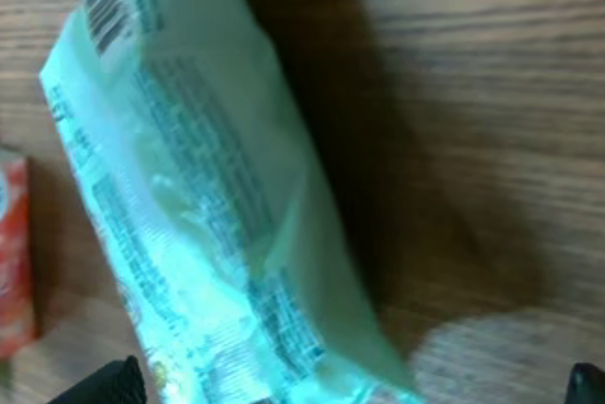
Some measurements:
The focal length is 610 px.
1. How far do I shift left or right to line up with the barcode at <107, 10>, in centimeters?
4.9 cm to the left, roughly.
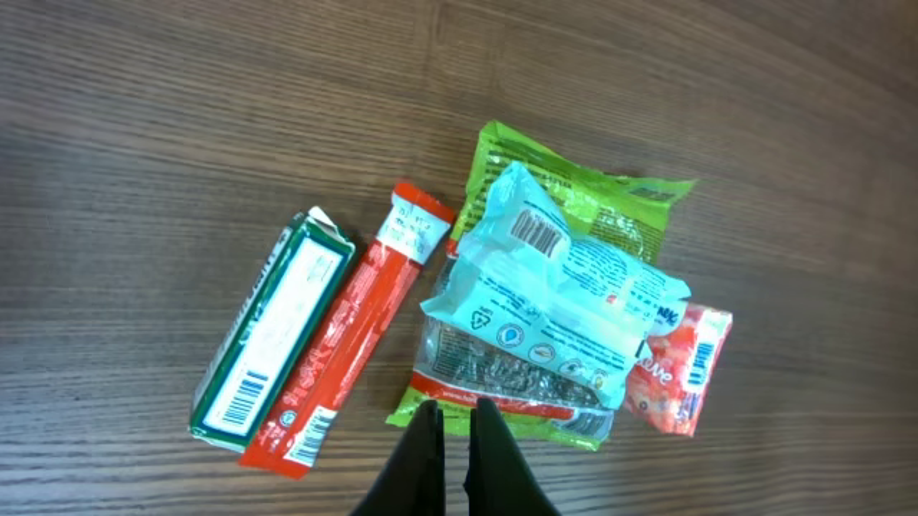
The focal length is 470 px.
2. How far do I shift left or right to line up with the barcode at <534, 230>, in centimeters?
3.4 cm to the right, roughly.
